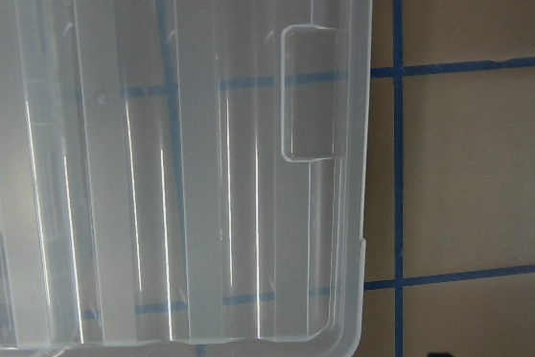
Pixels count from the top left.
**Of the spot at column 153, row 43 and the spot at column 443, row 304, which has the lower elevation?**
The spot at column 443, row 304.

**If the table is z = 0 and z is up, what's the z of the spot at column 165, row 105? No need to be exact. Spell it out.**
Five centimetres.

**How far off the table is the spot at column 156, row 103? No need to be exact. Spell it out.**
Five centimetres.

